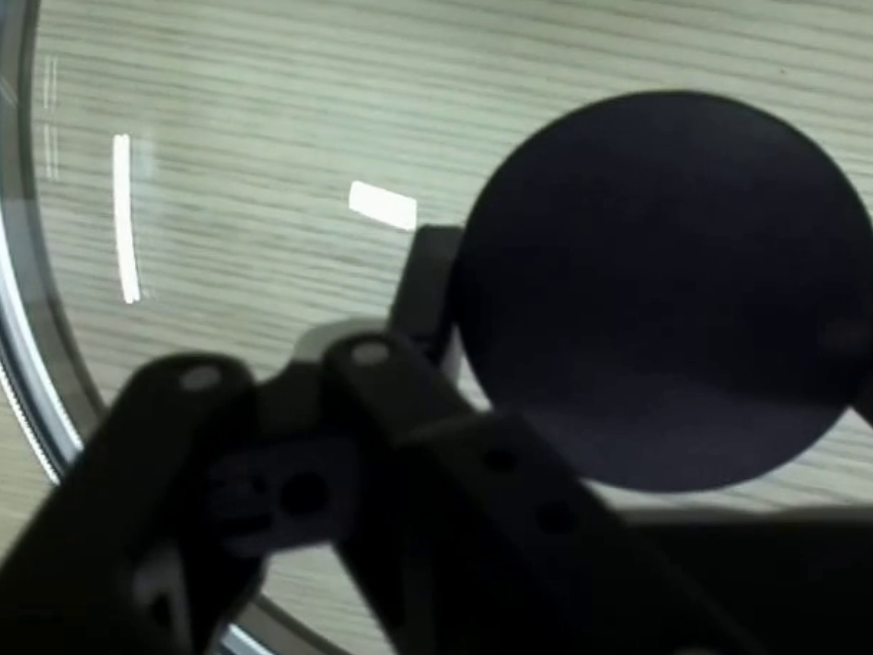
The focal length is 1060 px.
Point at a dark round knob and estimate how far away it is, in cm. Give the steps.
Pixel: (670, 272)
Edge pixels: (511, 155), (834, 421)
Apparent size = √((834 - 511)² + (421 - 155)²) = 418 px
True size ≈ 5.4 cm
Depth = focal length × true size / apparent size = 1060 × 5.4 / 418 = 13.7 cm
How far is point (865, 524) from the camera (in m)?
0.098
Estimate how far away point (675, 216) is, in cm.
13.5
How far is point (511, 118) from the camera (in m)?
0.269
